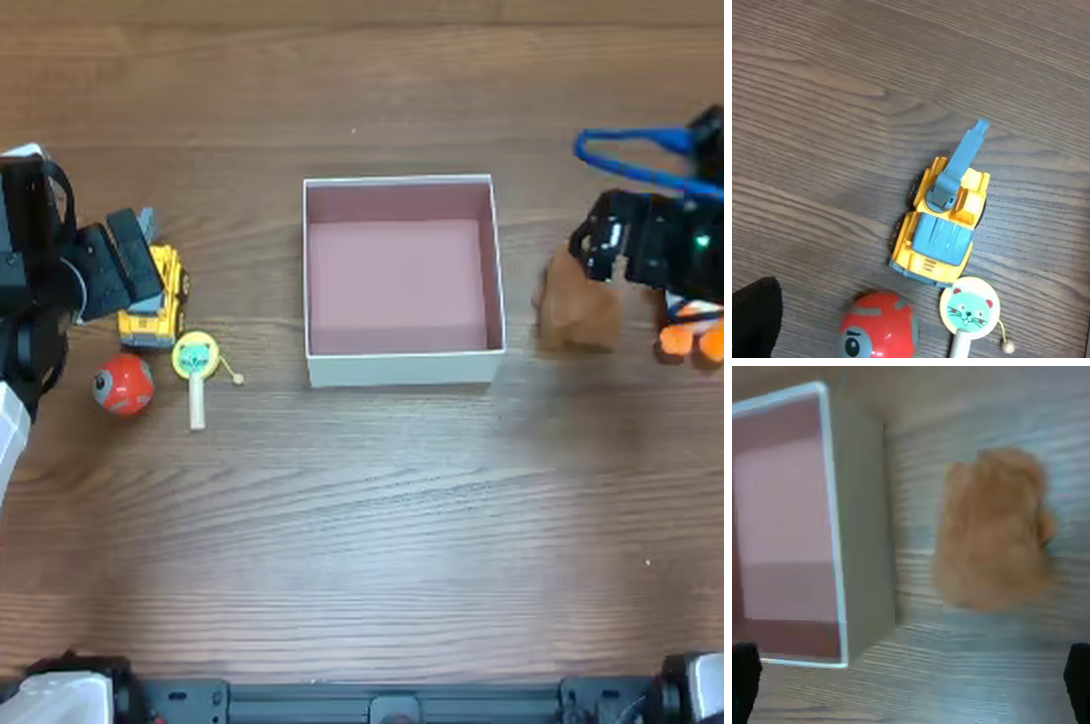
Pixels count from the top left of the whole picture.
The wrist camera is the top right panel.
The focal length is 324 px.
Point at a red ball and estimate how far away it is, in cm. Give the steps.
Position in the image: (879, 326)
Edges: (841, 324), (916, 324)
Size in the image = 916 - 841 = 75 px
True size: about 5.3 cm
Depth = focal length * true size / size in the image = 324 * 5.3 / 75 = 22.9 cm
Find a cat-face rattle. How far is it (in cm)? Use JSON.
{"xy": [969, 308], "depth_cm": 26.9}
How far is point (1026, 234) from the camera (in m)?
0.308
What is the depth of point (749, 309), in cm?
7.9
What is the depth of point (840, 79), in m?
0.309
